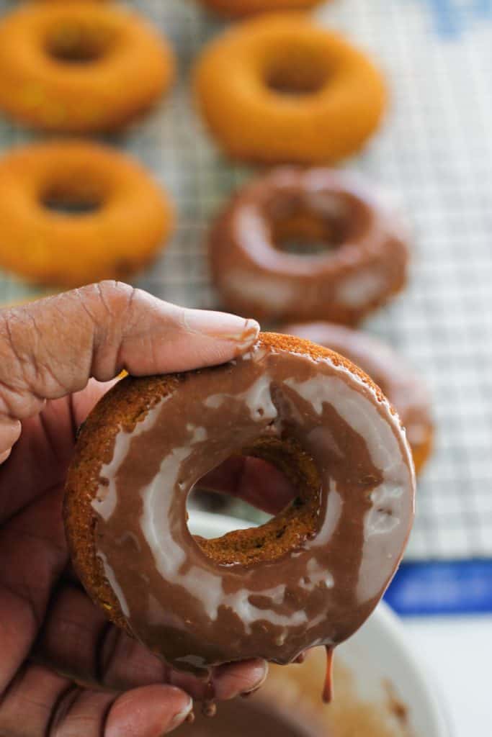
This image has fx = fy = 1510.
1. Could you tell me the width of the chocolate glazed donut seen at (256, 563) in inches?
3 inches
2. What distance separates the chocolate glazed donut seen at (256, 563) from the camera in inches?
13 inches
